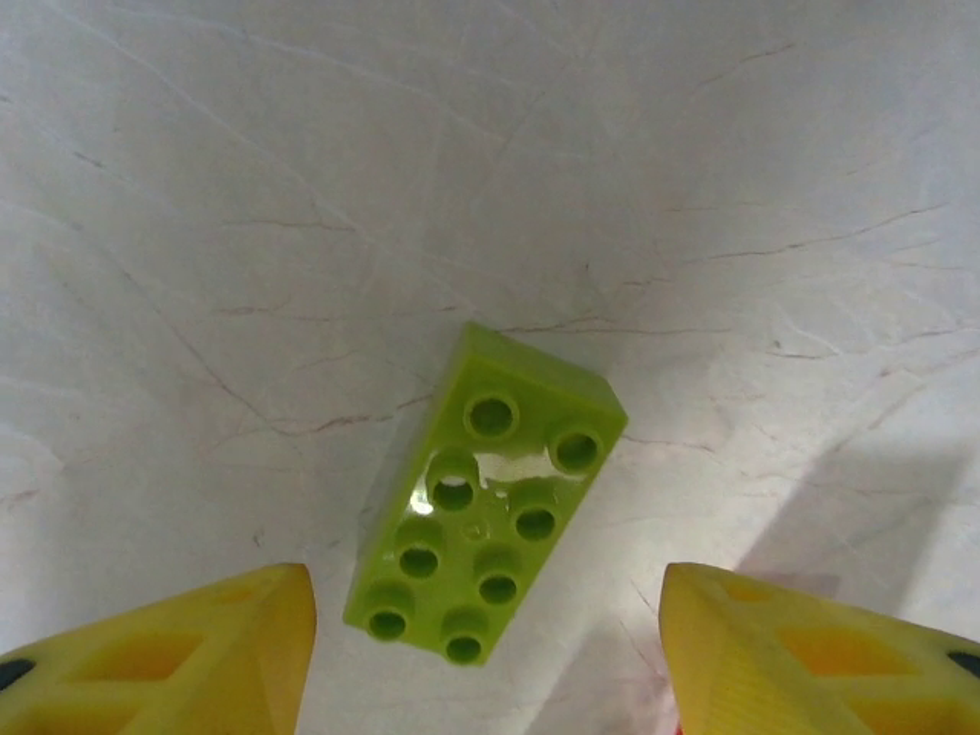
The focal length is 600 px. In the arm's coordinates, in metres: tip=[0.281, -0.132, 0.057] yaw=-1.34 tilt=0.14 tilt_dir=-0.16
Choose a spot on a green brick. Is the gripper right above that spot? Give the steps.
Green brick: pixel (487, 493)
Spot straight below the gripper: (479, 528)
Offset right in the image ≈ 0.002 m
Offset up in the image ≈ 0.008 m
Image right, in the arm's axes = (cos(yaw), sin(yaw)) = (cos(-1.34), sin(-1.34)) = (0.229, -0.973)
Image up, in the arm's axes = (-sin(yaw), cos(yaw)) = (0.973, 0.229)
Move = offset right · image right + offset up · image up = 0.002 · (0.229, -0.973) + 0.008 · (0.973, 0.229) = (0.008, 0.000) m
Goal = tip + move = (0.281, -0.132) + (0.008, 0.000) = (0.289, -0.132) m
Distance to move = √(0.008² + 0.000²) = 0.008 m
Lined up (within 0.02 m)? 0.008 < 0.02, so yes
